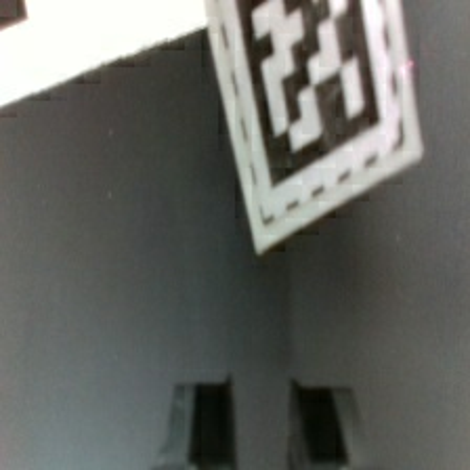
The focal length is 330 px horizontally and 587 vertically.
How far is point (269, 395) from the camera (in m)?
0.101
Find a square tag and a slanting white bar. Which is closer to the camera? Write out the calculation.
Square tag: at (319, 95), depth ≈ 6.1 cm
Slanting white bar: at (59, 40), depth ≈ 9.2 cm
Comparison: 6.1 < 9.2
Closer to the camera: square tag
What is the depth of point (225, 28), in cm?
5.9
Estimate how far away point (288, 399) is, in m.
0.101
